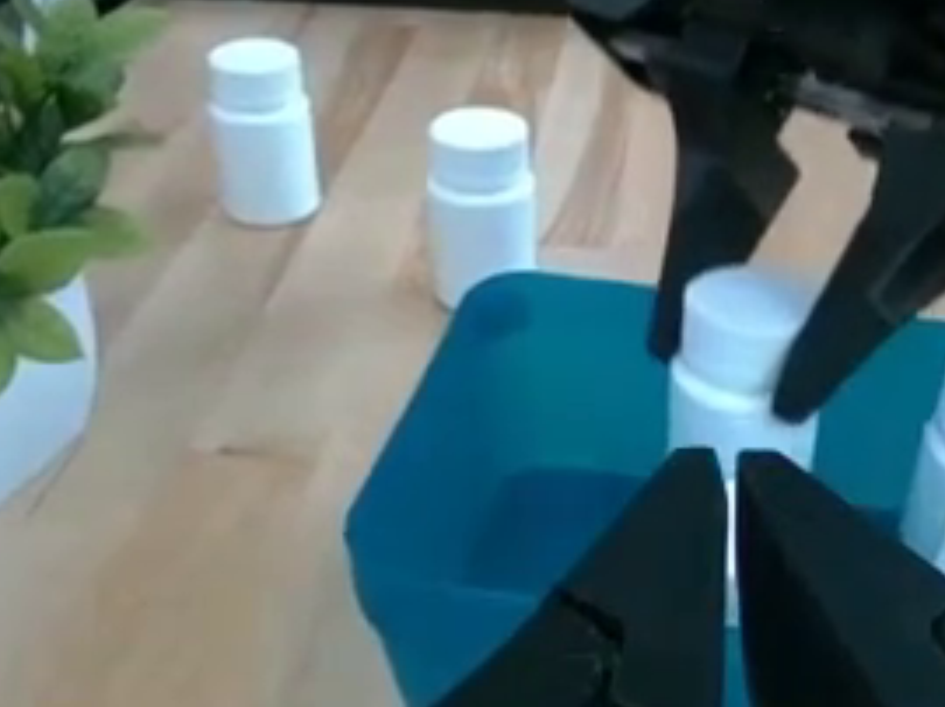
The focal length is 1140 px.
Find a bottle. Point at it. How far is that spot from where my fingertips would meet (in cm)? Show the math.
Where the fingertips would meet: at (753, 508), depth ≈ 10.9 cm
Bottle: at (477, 141), depth ≈ 40.4 cm
Ahead = object depth - fingertip depth = 40.4 - 10.9 = 29.5 cm
Right of the fingertips ≈ -6.9 cm
Down from the fingertips ≈ -7.9 cm
Total distance = sqrt(ahead^2 + right^2 + down^2) = sqrt(29.5^2 + (-6.9)^2 + (-7.9)^2) = 31.3 cm
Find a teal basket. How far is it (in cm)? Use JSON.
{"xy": [516, 463], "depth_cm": 36.2}
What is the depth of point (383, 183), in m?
0.524
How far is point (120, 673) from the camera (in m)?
0.295
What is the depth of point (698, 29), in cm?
30.3
